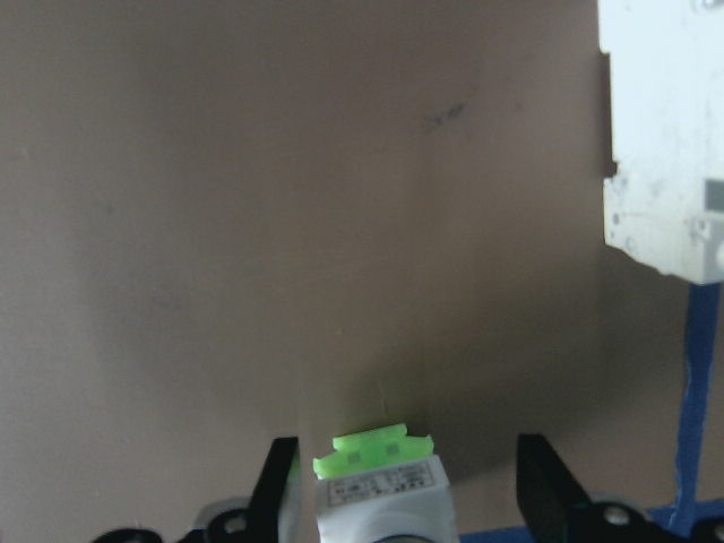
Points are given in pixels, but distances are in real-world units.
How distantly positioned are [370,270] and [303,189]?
0.101 ft

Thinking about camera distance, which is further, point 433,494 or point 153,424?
point 153,424

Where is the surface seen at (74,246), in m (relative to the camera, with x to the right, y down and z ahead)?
(-0.082, -0.006, 0.145)

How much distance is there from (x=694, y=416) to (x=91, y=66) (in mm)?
217

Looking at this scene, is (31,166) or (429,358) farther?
(429,358)

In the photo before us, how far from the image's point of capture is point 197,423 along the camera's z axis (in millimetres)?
161

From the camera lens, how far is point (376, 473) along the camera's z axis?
0.457 ft

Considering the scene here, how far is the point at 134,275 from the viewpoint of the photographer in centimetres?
14.9

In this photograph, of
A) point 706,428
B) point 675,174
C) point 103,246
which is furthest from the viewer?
point 706,428

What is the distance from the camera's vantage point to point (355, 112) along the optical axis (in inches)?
5.69

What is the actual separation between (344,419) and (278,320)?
39 millimetres

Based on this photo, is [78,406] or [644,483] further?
[644,483]

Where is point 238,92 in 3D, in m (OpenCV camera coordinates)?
(-0.035, -0.047, 0.140)

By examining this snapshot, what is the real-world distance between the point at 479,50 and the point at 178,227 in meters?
0.097

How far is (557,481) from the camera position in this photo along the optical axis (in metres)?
0.122

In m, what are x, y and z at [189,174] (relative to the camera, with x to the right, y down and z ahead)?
(-0.049, -0.026, 0.144)

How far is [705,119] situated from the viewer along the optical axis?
0.113 meters

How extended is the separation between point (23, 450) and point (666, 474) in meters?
0.214

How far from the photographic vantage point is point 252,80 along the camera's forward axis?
0.140m

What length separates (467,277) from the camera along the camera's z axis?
0.160 m

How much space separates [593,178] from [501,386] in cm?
7.1

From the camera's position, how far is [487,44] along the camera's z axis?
0.144 m

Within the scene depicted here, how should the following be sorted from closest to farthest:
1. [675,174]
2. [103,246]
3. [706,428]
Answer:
[675,174]
[103,246]
[706,428]
